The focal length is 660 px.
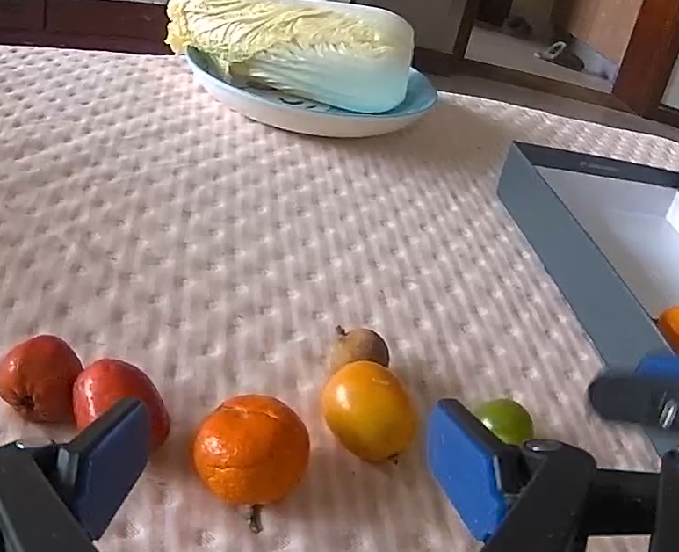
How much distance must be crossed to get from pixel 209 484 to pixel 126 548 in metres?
0.035

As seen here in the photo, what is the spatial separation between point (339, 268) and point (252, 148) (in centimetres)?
13.6

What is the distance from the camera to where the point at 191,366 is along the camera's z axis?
26.4cm

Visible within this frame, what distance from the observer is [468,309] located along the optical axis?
0.338m

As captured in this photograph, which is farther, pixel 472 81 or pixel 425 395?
pixel 472 81

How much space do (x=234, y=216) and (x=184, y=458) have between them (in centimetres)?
17.0

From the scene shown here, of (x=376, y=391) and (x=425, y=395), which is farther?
(x=425, y=395)

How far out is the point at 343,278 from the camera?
1.107 ft

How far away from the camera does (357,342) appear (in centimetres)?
26.7

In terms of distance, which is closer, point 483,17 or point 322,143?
point 322,143

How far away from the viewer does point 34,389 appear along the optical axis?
205 mm

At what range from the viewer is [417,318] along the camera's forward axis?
32.5cm

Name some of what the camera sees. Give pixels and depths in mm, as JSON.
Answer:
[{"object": "cabbage", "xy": [292, 60], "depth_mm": 473}, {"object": "blue plate", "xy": [319, 121], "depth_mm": 445}, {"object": "grey box", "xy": [565, 236], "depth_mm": 368}, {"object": "yellow-orange fruit", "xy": [369, 411], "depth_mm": 233}, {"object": "mandarin", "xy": [250, 451], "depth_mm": 202}]

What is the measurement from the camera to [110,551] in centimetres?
18.7

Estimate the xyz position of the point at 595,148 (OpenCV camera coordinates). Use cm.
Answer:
(25.8, -12.5, 61.3)

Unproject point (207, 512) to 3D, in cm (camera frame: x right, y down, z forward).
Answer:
(-4.4, 8.0, 21.0)

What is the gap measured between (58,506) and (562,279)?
339 mm

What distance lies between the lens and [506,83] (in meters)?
2.556
